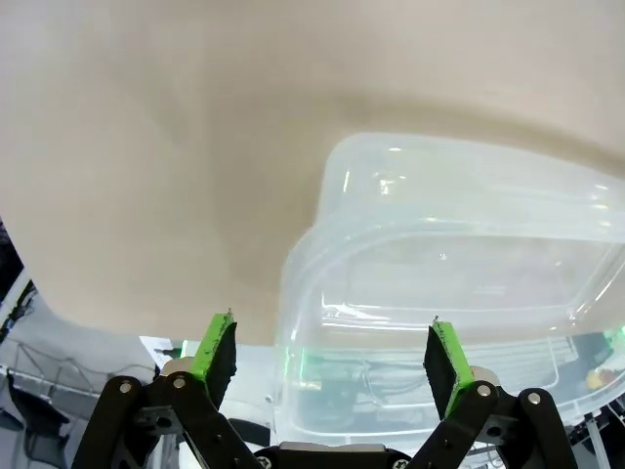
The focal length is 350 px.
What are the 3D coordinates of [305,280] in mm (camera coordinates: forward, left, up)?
(236, 5, -28)

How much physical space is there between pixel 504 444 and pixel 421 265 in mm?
157

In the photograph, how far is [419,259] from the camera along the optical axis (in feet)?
0.765

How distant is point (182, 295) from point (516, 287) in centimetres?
26.7

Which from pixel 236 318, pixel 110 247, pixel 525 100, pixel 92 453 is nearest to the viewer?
pixel 92 453

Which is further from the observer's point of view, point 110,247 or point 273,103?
point 110,247

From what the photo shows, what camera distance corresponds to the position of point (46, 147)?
0.560 feet

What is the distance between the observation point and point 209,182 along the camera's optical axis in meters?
0.193

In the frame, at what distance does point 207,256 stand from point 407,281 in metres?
0.141

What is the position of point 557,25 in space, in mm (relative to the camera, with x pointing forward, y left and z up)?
(129, -129, 112)

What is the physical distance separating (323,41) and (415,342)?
10.01 inches

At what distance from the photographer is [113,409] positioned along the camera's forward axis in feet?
0.259

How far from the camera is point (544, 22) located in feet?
0.423

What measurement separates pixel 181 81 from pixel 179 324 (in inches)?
7.92

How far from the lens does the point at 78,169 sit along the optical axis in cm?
18.3

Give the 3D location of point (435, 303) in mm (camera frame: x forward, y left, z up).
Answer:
(264, -96, -50)

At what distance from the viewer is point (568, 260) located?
9.38 inches

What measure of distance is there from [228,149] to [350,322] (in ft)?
0.547

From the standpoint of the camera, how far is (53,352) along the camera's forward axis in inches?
77.98

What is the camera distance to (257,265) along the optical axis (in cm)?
23.5

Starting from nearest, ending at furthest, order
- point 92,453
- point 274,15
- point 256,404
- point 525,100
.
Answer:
point 92,453 → point 274,15 → point 525,100 → point 256,404

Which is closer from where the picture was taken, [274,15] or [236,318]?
[274,15]

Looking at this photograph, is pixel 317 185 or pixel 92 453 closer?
pixel 92 453
